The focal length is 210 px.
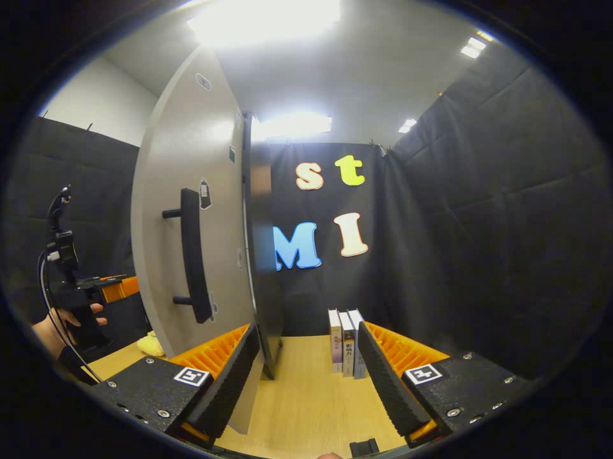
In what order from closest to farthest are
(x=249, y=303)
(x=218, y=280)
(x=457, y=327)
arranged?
1. (x=218, y=280)
2. (x=249, y=303)
3. (x=457, y=327)

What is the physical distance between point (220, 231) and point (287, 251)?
2.650 ft

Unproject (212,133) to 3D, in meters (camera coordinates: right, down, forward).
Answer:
(-0.159, -0.186, 0.285)

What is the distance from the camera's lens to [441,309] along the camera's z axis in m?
0.68

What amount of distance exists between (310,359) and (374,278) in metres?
0.63

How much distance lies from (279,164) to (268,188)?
661 millimetres

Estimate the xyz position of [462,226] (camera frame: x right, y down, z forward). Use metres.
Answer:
(0.615, -0.017, 0.633)

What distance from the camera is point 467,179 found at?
0.59 metres

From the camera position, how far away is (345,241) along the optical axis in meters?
1.13

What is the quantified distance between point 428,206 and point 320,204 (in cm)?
62.1

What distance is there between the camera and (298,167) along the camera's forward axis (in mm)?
1298

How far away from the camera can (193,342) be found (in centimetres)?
17.2

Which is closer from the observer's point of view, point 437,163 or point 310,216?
point 437,163

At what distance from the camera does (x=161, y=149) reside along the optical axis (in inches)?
5.95

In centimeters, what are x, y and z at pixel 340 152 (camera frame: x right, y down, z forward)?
(24.6, -63.8, 136.9)

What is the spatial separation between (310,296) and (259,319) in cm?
61.7

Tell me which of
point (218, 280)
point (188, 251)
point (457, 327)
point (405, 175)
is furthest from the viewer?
point (405, 175)

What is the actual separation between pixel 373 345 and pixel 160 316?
176 mm

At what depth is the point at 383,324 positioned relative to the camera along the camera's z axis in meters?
0.96

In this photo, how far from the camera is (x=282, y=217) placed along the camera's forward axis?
1175 mm

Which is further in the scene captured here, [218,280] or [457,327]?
[457,327]

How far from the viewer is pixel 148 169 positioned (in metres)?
0.13

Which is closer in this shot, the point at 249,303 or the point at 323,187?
the point at 249,303
